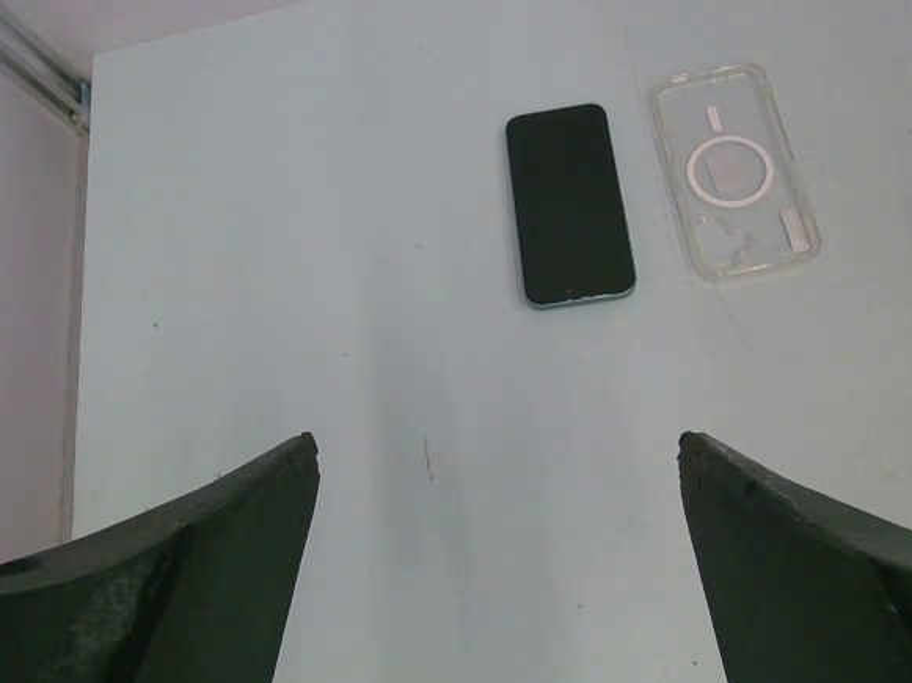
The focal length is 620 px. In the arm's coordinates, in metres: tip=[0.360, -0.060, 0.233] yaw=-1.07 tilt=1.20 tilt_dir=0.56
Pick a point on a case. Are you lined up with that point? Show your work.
Case: pixel (744, 215)
Going straight down, the gripper lands at: (563, 529)
Gap right in the image ≈ 0.122 m
Gap up in the image ≈ 0.192 m
Image right, in the arm's axes = (cos(yaw), sin(yaw)) = (cos(-1.07), sin(-1.07)) = (0.480, -0.877)
Image up, in the arm's axes = (-sin(yaw), cos(yaw)) = (0.877, 0.480)
Move = gap right * image right + gap up * image up = 0.122 * (0.480, -0.877) + 0.192 * (0.877, 0.480) = (0.227, -0.015) m
New position = tip + move = (0.360, -0.060) + (0.227, -0.015) = (0.587, -0.075) m
Distance to move = sqrt(0.227^2 + (-0.015)^2) = 0.227 m
Lined up (within 0.02 m)? 0.227 >= 0.02, so no
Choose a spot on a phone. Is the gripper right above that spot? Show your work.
Phone: pixel (576, 259)
Going straight down, the gripper lands at: (563, 529)
Gap right in the image ≈ 0.015 m
Gap up in the image ≈ 0.165 m
Image right, in the arm's axes = (cos(yaw), sin(yaw)) = (cos(-1.07), sin(-1.07)) = (0.480, -0.877)
Image up, in the arm's axes = (-sin(yaw), cos(yaw)) = (0.877, 0.480)
Move = gap right * image right + gap up * image up = 0.015 * (0.480, -0.877) + 0.165 * (0.877, 0.480) = (0.152, 0.066) m
New position = tip + move = (0.360, -0.060) + (0.152, 0.066) = (0.512, 0.006) m
Distance to move = sqrt(0.152^2 + 0.066^2) = 0.166 m
Lined up (within 0.02 m)? 0.166 >= 0.02, so no
